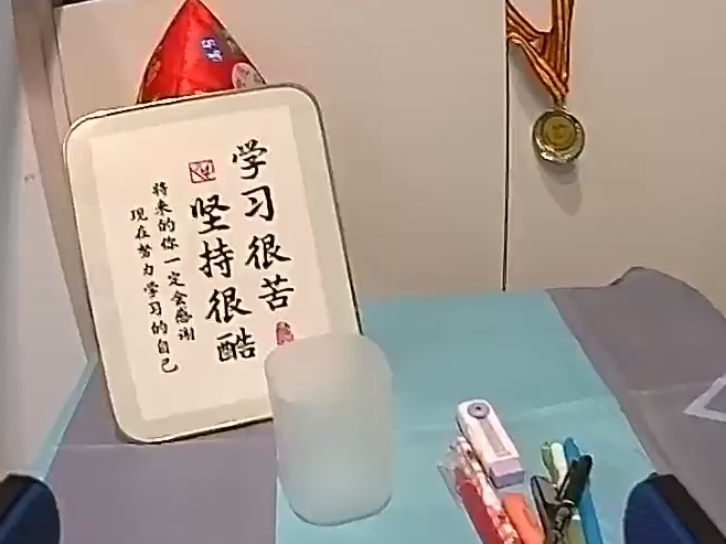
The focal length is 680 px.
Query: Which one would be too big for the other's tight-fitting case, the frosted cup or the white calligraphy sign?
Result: The white calligraphy sign
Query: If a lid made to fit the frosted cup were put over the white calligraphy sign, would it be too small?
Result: Yes
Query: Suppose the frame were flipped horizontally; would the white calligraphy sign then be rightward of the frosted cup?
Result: Yes
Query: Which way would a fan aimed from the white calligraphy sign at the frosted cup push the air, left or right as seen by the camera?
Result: Right
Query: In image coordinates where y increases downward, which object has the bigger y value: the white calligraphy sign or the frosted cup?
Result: The frosted cup
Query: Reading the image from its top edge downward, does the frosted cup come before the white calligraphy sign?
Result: No
